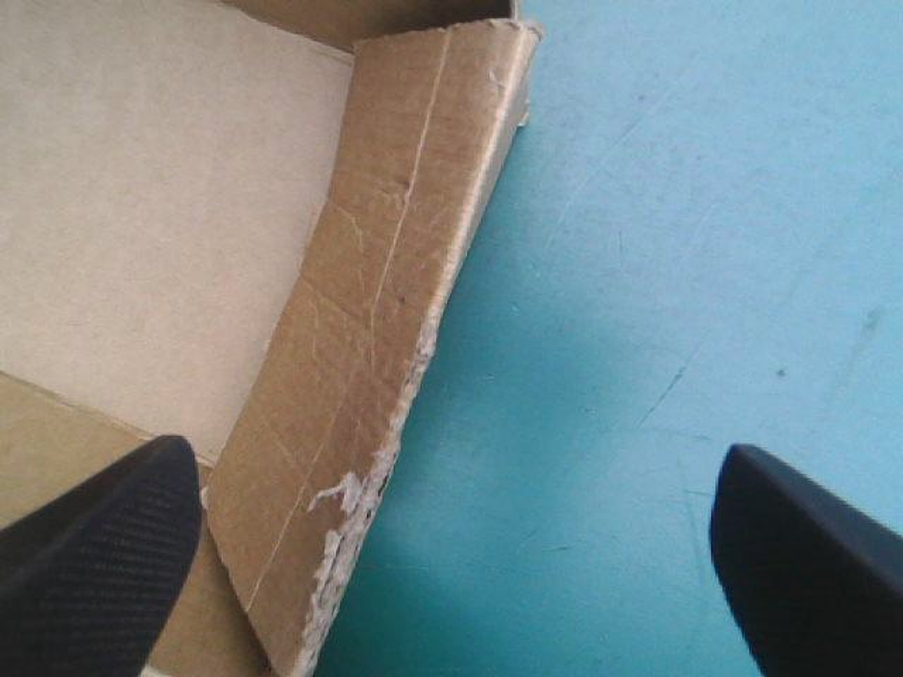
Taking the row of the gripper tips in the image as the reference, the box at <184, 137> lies above it.
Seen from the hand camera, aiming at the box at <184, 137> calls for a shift up.
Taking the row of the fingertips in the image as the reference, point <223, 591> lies below it.
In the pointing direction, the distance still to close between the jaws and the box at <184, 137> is 7 inches.
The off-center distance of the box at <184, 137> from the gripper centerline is 4 inches to the left.
